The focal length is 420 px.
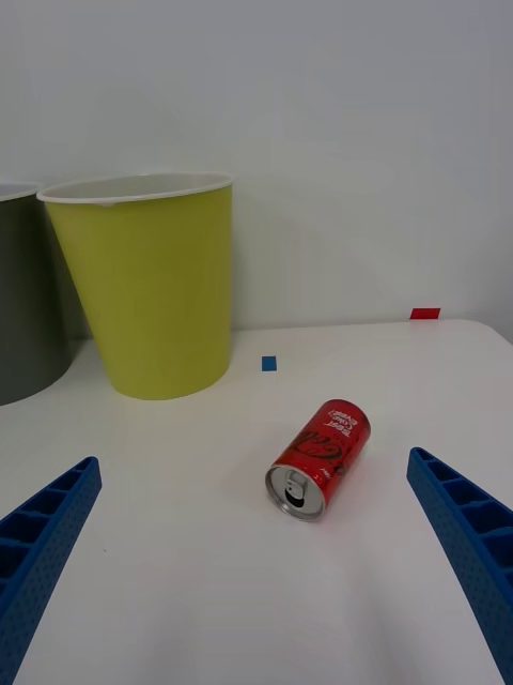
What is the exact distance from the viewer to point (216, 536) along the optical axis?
32.4 cm

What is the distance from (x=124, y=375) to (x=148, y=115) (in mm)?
317

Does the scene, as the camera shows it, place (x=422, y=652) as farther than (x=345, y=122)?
No

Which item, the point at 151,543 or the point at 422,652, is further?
the point at 151,543

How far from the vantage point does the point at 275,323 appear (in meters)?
0.651

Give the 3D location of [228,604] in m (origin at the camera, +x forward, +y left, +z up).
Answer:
(0.277, 0.016, -0.172)

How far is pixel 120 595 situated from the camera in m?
0.285

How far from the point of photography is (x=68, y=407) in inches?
19.24

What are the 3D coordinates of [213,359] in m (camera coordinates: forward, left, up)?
(0.504, 0.046, -0.016)

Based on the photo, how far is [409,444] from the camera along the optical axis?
0.405m

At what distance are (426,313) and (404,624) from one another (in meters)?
0.479

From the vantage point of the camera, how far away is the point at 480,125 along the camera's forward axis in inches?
20.48

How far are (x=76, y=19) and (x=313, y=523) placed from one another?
1.888 feet

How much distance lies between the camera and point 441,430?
420 mm

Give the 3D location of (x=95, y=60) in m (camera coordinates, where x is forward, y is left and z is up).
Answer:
(0.481, 0.181, 0.330)

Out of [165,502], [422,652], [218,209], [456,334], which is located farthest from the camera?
[456,334]

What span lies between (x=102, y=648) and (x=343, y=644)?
0.148 metres

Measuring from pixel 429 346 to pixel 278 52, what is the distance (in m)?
0.412

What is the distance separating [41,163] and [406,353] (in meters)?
0.537

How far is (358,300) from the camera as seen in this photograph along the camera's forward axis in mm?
634

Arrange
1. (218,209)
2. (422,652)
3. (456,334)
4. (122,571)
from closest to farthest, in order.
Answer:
(422,652) < (122,571) < (218,209) < (456,334)

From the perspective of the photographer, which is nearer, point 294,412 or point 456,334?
point 294,412

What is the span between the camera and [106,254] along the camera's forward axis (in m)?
0.393
